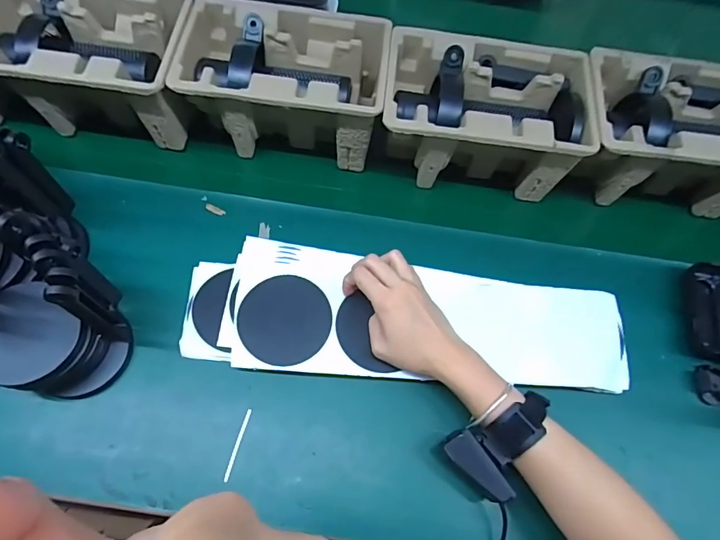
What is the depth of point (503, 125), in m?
0.474
